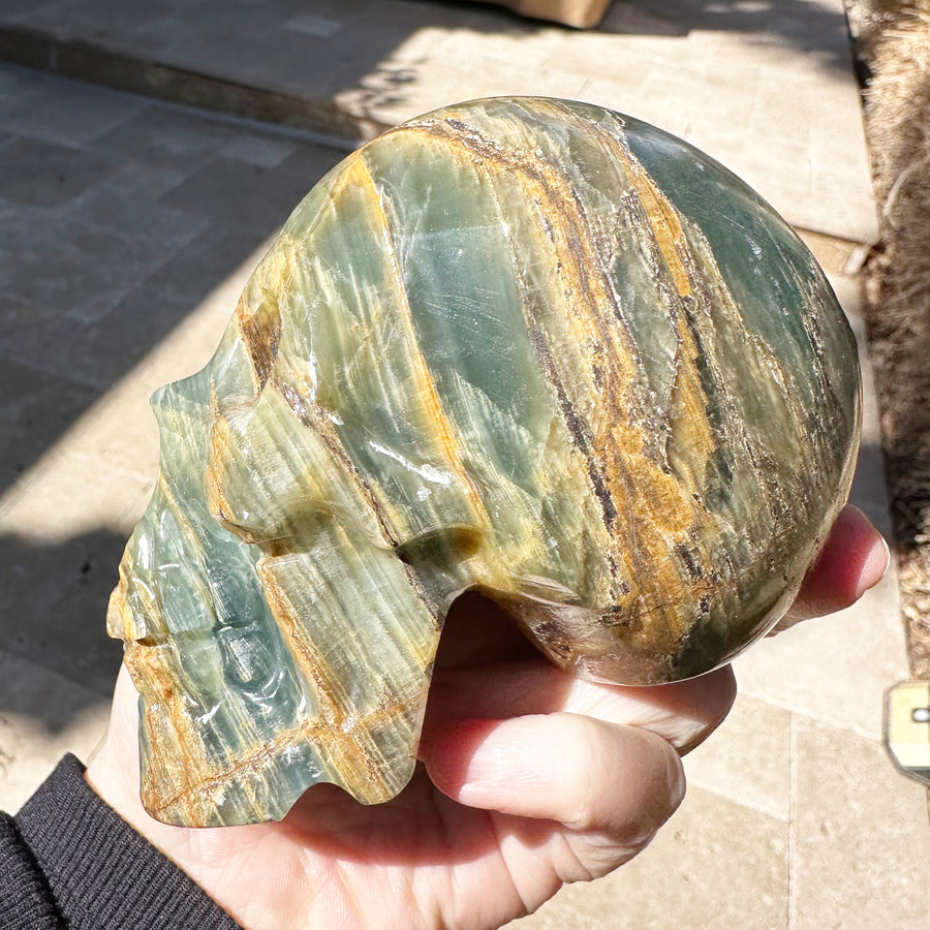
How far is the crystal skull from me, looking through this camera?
About 19.2 cm.
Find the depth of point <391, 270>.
About 19.3 cm.
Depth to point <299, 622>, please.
About 20.3 cm.
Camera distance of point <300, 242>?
About 20.2 cm.
